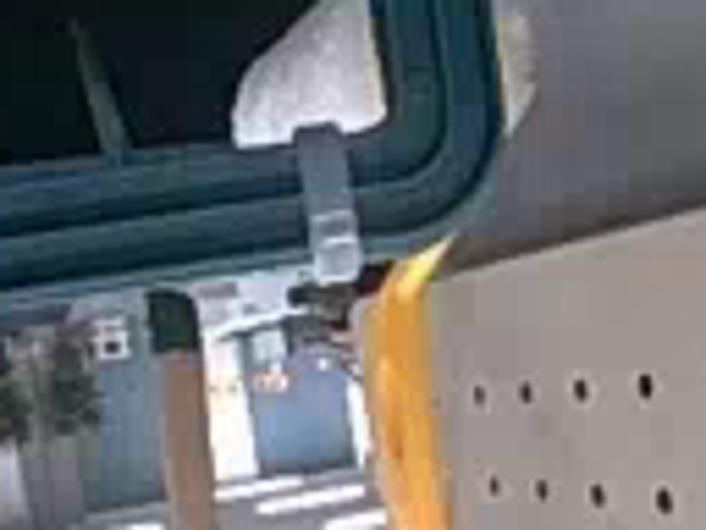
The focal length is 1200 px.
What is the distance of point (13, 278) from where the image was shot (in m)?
0.128

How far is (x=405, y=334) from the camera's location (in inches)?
9.52

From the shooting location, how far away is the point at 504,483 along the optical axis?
1.230 ft

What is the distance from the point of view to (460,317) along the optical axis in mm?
391

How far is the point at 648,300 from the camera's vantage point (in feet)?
0.988

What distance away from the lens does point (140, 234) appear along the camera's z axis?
0.121 metres

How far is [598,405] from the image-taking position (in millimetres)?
325

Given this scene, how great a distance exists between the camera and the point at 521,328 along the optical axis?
0.358 m

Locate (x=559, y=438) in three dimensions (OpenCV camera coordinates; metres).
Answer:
(0.057, 0.049, 0.343)

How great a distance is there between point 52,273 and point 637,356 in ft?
0.684

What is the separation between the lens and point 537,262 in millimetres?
347

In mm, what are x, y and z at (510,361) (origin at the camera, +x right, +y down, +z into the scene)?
(46, 29, 365)

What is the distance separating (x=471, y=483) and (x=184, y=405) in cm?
9.9

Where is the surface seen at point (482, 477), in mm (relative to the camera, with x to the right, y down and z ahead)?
(41, 69, 389)

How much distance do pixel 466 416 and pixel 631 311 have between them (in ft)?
0.332
